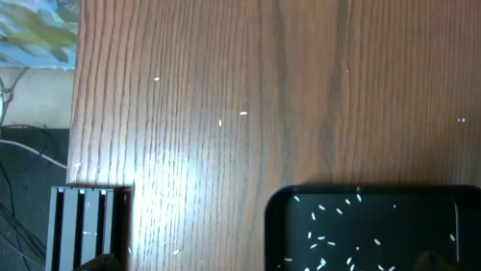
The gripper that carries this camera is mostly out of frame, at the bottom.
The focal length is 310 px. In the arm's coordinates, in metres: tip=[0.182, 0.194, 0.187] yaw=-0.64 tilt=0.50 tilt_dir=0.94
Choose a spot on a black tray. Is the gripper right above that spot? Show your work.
Black tray: at (411, 216)
Where the gripper would land: (268, 208)
Gap right in the image ≈ 0.131 m
Gap up in the image ≈ -0.010 m
Image right, in the arm's axes = (cos(yaw), sin(yaw)) = (cos(-0.64), sin(-0.64)) = (0.802, -0.597)
Image up, in the arm's axes = (-sin(yaw), cos(yaw)) = (0.597, 0.802)
Move = gap right × image right + gap up × image up = 0.131 × (0.802, -0.597) + (-0.010) × (0.597, 0.802) = (0.099, -0.086) m
Goal = tip + move = (0.182, 0.194) + (0.099, -0.086) = (0.281, 0.108) m
Distance to move = √(0.099² + (-0.086)²) = 0.131 m
Lined up (within 0.02 m)? 0.131 ≥ 0.02, so no
